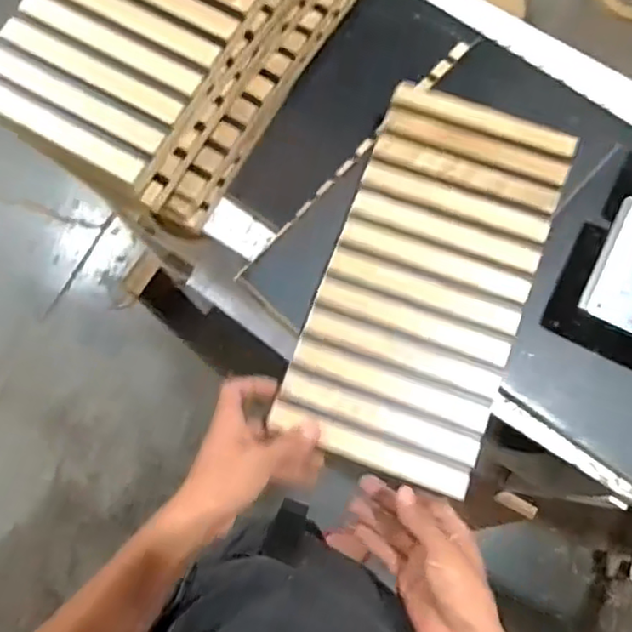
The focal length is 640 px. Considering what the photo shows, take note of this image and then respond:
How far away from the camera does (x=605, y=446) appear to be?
0.627 meters

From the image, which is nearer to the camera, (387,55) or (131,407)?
(387,55)

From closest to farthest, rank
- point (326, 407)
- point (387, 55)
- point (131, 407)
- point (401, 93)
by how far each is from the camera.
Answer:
1. point (326, 407)
2. point (401, 93)
3. point (387, 55)
4. point (131, 407)

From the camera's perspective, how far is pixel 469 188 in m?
0.620

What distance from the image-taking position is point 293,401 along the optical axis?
57.4 centimetres

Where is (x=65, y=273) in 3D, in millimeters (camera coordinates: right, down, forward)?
(-615, -104, 1573)

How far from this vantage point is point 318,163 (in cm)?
77.9

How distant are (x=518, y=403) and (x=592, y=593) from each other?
0.948 meters

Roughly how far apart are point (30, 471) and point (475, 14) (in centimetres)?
132.7

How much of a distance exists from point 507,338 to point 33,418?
4.148 feet

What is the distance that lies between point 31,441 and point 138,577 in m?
1.167

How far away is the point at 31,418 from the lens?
4.941 feet

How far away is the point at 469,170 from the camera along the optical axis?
2.043 ft

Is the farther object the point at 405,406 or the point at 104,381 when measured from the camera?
the point at 104,381

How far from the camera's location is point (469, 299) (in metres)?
0.602

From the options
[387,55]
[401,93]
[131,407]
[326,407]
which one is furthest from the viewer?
[131,407]

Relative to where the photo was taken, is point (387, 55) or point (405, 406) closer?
point (405, 406)

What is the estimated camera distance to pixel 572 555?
1.349 metres

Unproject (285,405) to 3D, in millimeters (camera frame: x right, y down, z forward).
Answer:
(-27, 80, 574)

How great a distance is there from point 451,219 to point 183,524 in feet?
1.202

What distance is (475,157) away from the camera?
2.052 ft

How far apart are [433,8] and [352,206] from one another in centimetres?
28.7

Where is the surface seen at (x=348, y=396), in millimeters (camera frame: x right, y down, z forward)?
(30, 74, 583)
